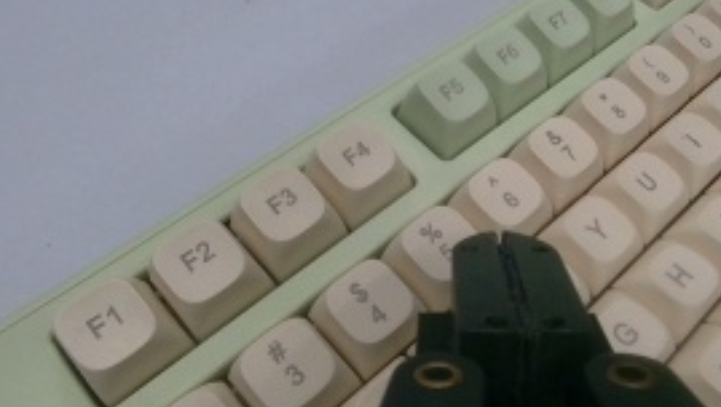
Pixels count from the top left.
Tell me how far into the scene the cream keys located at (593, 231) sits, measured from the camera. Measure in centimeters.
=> 11.9 centimeters
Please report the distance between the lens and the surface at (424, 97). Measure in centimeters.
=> 13.4 centimeters
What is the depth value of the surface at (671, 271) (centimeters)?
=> 11.3 centimeters
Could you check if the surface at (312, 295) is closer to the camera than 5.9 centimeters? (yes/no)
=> no
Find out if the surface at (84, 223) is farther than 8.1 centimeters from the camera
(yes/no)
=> yes
